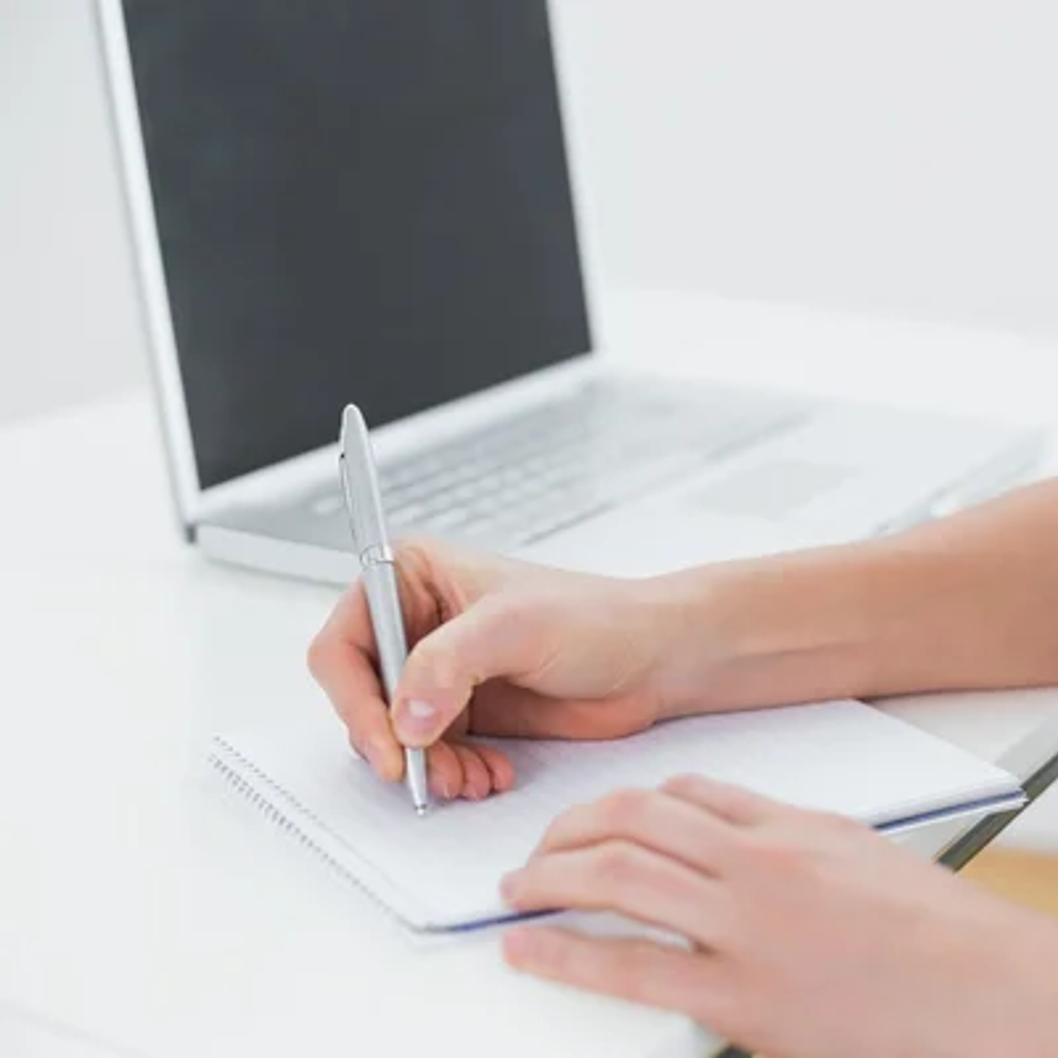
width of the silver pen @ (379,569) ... 0.9 cm.
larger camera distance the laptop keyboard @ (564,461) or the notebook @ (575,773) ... The laptop keyboard.
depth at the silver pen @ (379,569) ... 86.8 cm.
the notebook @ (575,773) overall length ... 21.1 cm.
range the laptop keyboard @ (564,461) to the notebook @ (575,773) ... 29.5 cm.
